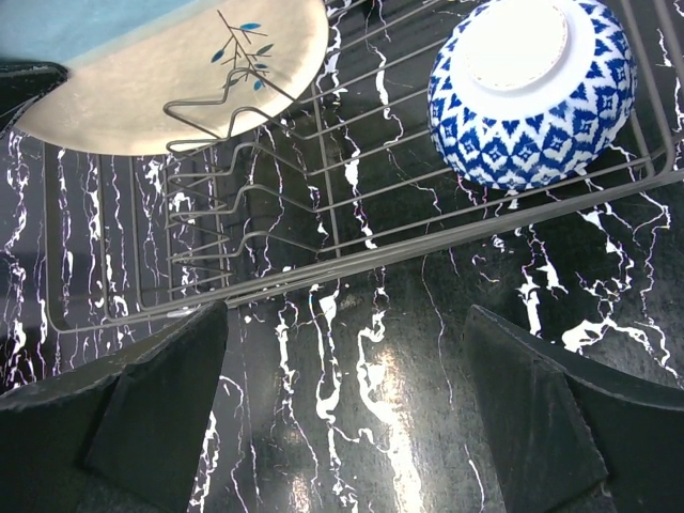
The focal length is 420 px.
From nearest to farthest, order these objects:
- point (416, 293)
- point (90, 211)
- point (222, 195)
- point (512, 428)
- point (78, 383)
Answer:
point (78, 383) < point (512, 428) < point (416, 293) < point (222, 195) < point (90, 211)

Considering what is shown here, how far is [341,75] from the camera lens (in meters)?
0.34

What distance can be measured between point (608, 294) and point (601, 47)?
0.14 meters

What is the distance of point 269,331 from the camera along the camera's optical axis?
0.35m

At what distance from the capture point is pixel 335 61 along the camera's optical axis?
1.136 ft

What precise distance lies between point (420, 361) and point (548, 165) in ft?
0.50

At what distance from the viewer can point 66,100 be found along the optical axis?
26.0 cm

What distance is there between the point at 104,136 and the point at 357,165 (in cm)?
18.5

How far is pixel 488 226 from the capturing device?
27.8 cm

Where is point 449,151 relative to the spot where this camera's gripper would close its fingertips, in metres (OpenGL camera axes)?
(0.057, 0.079, -0.077)

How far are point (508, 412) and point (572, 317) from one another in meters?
0.17

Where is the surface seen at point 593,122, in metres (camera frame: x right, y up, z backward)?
(0.113, 0.063, -0.190)

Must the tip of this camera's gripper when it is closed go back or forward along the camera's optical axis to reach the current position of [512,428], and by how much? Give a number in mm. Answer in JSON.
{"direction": "back", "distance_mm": 43}

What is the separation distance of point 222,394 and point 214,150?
226 millimetres

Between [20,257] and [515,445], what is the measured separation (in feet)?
2.07

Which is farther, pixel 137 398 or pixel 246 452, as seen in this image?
pixel 246 452

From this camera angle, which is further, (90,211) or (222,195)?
(90,211)

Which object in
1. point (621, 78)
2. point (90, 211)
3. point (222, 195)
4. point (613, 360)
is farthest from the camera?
point (90, 211)

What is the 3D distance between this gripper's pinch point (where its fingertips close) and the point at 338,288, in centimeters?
17.5

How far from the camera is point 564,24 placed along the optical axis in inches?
7.14

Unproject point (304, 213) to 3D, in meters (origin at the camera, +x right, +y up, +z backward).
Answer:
(-0.035, 0.039, -0.346)

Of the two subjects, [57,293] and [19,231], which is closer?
[57,293]

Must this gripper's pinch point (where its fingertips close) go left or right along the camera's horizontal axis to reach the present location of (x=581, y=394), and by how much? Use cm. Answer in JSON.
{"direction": "right", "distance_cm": 4.4}

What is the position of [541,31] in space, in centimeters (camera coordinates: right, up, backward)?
(8.7, 10.3, -18.6)

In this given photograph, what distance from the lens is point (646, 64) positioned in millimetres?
247

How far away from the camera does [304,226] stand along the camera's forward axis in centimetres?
34.4

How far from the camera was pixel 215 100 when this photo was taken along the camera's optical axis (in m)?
0.29
